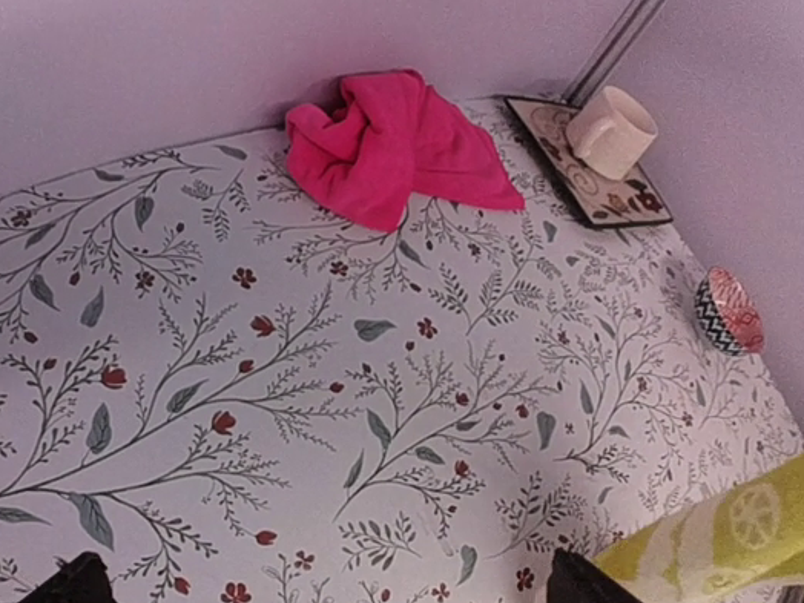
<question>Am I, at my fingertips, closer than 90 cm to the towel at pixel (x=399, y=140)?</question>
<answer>yes</answer>
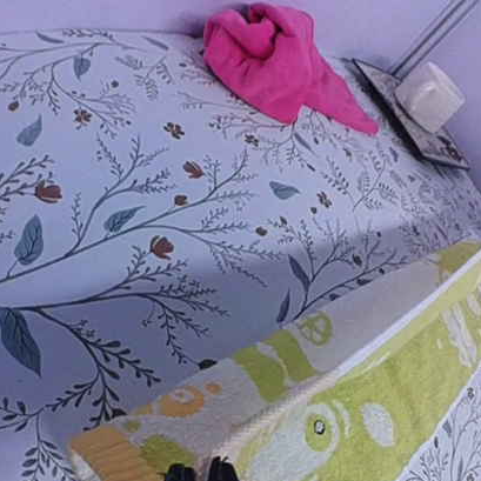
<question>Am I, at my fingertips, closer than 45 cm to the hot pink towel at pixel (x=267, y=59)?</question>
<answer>yes</answer>
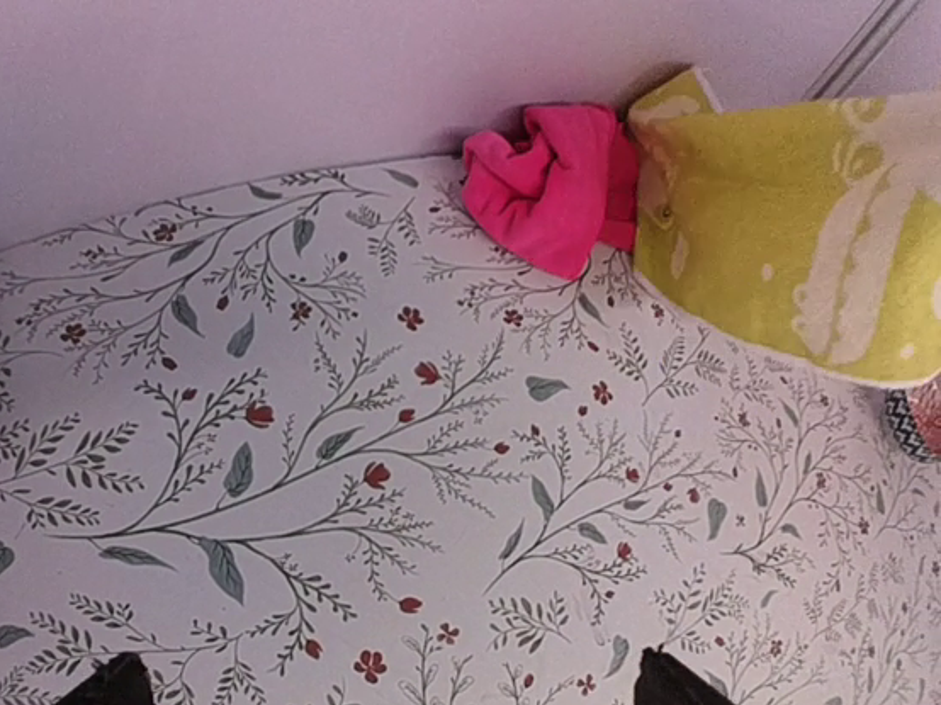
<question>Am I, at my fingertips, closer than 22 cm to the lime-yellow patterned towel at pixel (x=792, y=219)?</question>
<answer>no</answer>
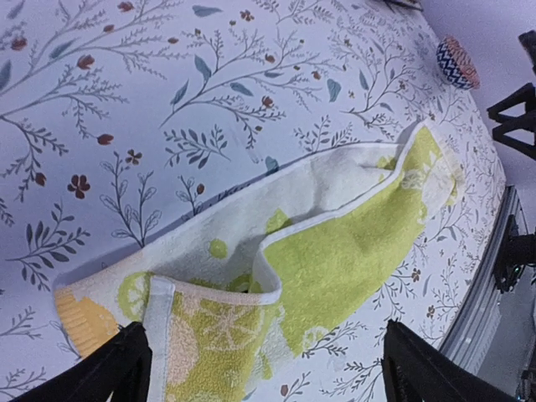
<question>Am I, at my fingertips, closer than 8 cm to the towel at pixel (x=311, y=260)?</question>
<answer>no</answer>
